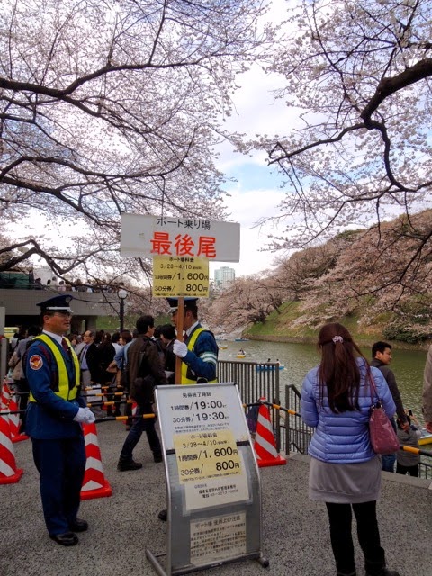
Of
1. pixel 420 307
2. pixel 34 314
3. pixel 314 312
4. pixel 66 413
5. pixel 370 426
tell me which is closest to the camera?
pixel 370 426

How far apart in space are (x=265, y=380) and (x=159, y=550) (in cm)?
483

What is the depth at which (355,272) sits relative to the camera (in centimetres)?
1230

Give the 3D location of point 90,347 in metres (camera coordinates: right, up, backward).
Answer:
(-2.91, -1.39, -10.32)

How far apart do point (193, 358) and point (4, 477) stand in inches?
127

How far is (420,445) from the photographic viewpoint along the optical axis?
836cm

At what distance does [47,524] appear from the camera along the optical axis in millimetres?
3635

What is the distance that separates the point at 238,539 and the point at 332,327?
1710 millimetres

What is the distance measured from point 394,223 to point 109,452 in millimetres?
11097

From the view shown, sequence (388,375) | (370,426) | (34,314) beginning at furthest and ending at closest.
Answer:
(34,314) → (388,375) → (370,426)

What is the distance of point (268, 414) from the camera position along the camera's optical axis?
5.77 metres

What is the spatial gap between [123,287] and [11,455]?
10.5 m

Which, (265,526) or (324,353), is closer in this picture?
(324,353)

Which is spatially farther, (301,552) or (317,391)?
(301,552)

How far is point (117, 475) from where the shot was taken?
551 cm

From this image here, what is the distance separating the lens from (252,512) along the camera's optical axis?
3293 mm

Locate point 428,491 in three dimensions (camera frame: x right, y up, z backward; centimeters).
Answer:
(230, -221, -482)

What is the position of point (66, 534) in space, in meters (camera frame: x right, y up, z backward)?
(-1.22, -2.00, -3.62)

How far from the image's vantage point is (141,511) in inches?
171

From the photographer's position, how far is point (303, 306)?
1881cm

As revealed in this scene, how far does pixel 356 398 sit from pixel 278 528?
1.82 meters

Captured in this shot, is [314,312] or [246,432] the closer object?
[246,432]

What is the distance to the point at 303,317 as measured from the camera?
20.2 metres
